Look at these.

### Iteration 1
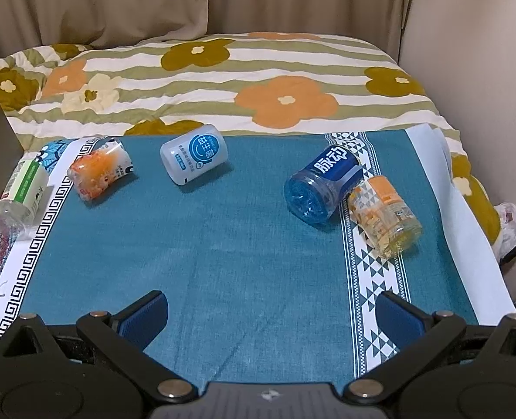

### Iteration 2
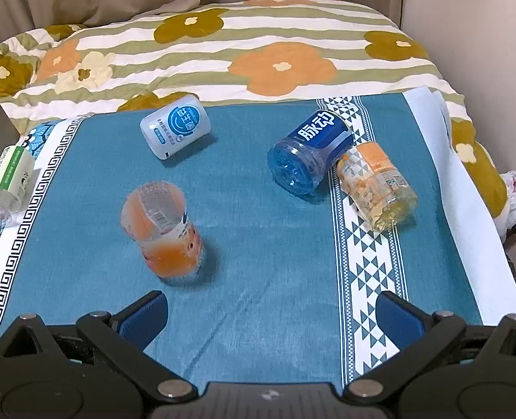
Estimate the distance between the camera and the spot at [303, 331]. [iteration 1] 30.5 cm.
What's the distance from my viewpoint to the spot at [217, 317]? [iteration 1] 31.6 cm.
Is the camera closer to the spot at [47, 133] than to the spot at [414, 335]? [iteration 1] No.
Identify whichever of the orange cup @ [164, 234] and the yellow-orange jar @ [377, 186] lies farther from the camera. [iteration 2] The yellow-orange jar.
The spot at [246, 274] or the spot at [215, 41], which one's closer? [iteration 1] The spot at [246, 274].
